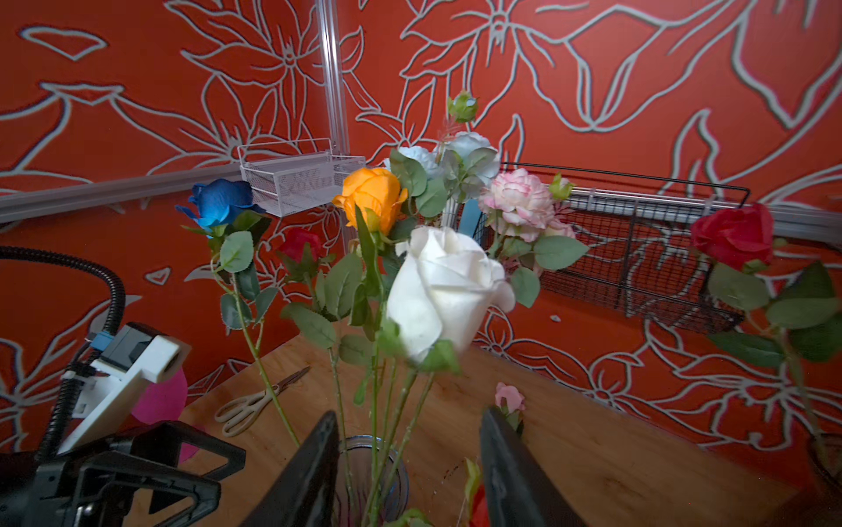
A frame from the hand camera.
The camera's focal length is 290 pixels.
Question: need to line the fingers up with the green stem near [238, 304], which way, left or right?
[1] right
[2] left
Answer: [2] left

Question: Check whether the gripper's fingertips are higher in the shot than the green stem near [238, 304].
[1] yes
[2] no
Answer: [2] no

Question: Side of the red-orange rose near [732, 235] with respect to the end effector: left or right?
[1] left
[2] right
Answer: [2] right

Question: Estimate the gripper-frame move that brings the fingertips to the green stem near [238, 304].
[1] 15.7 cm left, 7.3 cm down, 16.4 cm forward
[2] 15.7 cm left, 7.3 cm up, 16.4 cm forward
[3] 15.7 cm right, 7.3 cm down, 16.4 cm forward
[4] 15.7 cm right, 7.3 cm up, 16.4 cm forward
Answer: [1] 15.7 cm left, 7.3 cm down, 16.4 cm forward

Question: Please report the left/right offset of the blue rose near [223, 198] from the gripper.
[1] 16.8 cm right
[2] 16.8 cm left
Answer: [2] 16.8 cm left

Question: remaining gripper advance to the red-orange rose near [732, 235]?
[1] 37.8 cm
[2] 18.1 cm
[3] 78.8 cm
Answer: [2] 18.1 cm

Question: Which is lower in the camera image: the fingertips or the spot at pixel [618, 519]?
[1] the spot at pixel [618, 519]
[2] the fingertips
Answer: [1] the spot at pixel [618, 519]

